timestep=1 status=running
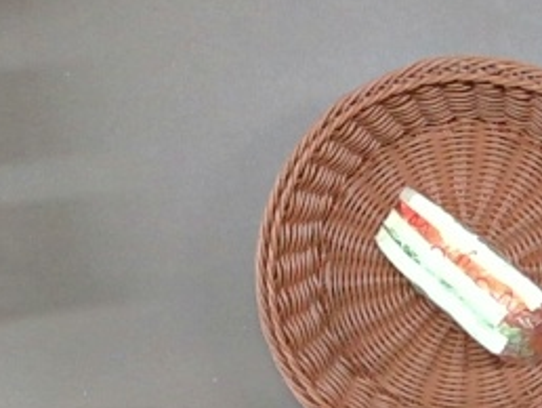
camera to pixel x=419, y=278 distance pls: 53.3 centimeters
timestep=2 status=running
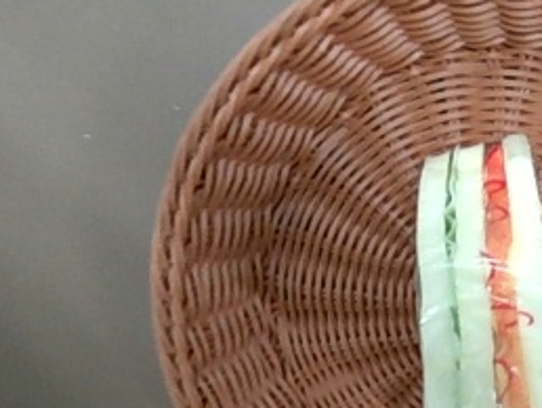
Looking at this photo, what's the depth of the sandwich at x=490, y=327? 28.3 centimeters
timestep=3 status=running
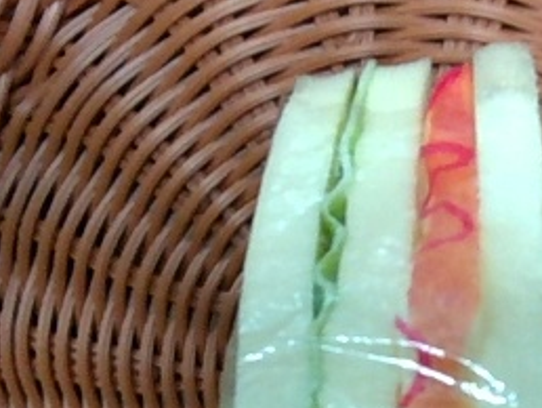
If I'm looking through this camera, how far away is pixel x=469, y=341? 11.1 centimeters
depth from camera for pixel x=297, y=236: 13.2 centimeters
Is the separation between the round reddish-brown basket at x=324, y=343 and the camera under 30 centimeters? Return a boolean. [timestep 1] false
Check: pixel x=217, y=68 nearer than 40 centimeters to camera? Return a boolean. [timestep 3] true
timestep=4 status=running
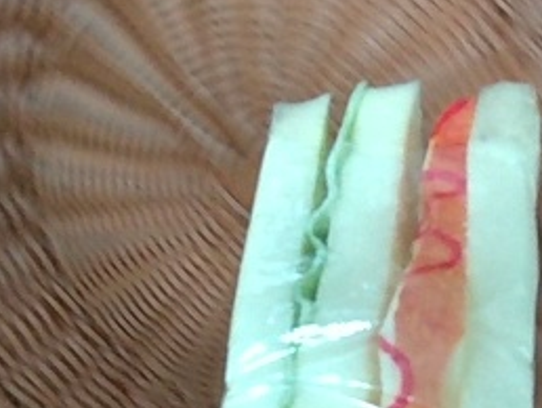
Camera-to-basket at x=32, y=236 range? 38.0 centimeters
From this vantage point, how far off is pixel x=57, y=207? 37.4 centimeters
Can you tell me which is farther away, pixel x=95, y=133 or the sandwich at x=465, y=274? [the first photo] pixel x=95, y=133
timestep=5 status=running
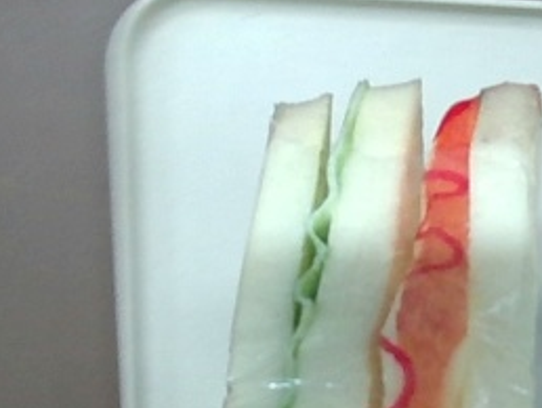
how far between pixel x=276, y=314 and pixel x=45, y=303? 25.6 centimeters
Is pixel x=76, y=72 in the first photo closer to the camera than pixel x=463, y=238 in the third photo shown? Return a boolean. false
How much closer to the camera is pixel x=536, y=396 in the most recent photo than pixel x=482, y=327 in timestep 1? 12.9 centimeters
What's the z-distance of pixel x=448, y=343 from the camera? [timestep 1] 58.9 centimeters
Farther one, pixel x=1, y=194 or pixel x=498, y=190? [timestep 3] pixel x=1, y=194
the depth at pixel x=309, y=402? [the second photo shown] 39.7 centimeters
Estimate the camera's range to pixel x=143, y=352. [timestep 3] 19.3 centimeters
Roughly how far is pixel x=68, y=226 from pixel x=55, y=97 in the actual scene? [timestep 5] 5.3 centimeters
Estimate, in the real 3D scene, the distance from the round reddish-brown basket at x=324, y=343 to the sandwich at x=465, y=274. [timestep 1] 13.9 centimeters
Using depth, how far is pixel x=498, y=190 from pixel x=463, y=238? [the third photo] 1.1 centimeters
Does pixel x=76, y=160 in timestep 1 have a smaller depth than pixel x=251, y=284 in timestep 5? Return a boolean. false
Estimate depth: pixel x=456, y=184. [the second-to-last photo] 14.2 centimeters
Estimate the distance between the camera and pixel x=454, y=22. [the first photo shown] 60.4 centimeters
